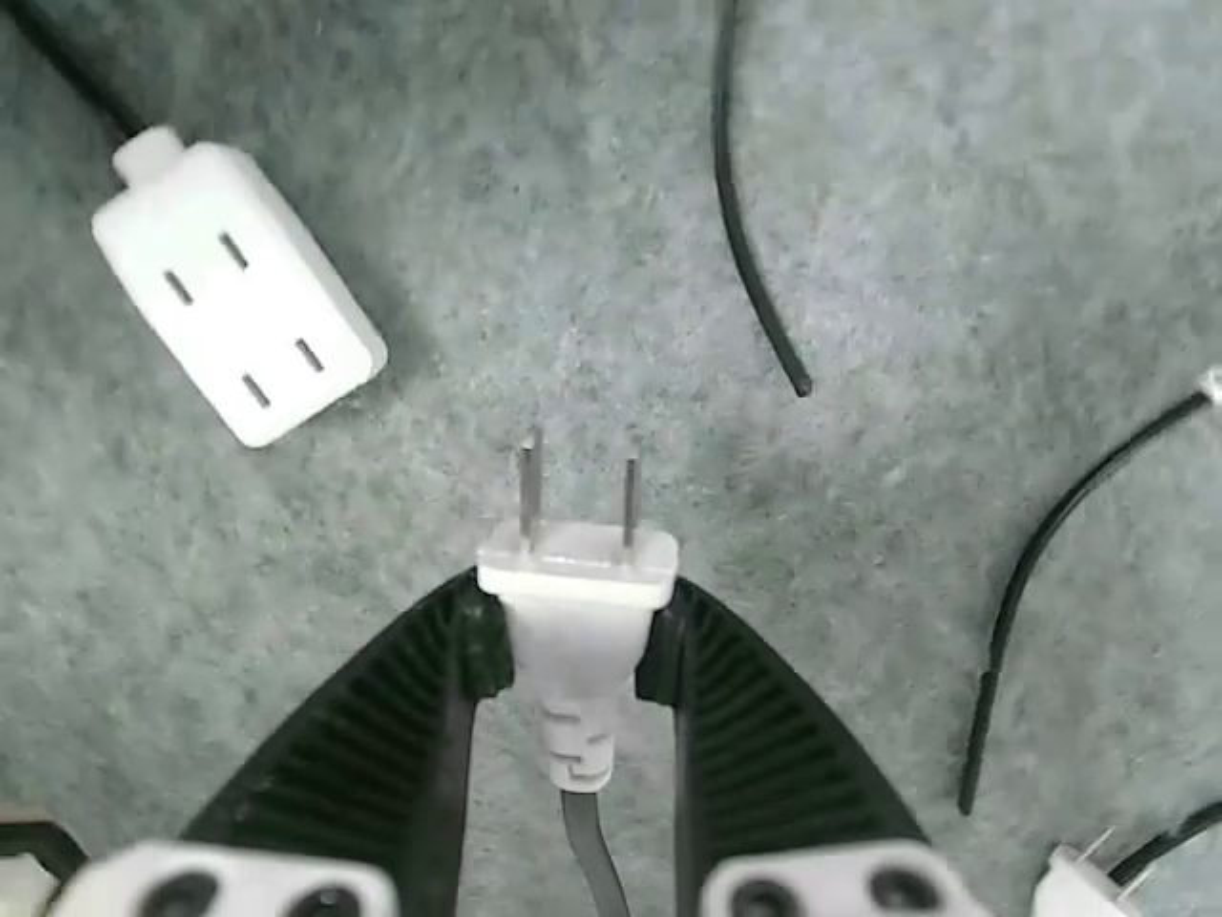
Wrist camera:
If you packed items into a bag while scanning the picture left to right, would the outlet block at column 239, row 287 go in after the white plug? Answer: no
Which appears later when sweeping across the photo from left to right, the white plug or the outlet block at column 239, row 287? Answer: the white plug
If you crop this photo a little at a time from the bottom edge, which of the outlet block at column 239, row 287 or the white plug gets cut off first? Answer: the white plug
